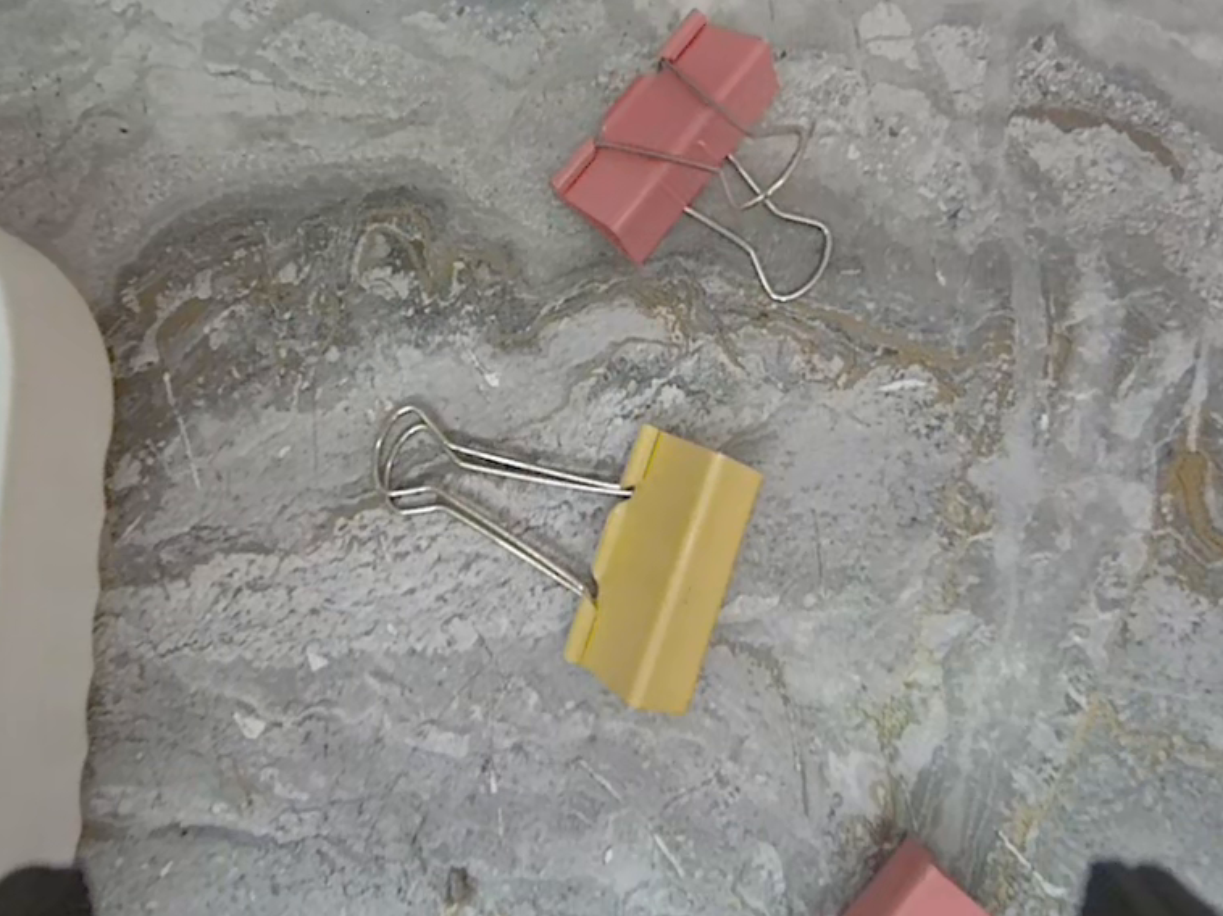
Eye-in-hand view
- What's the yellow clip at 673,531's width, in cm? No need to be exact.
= 3
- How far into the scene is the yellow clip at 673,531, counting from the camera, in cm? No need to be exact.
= 22
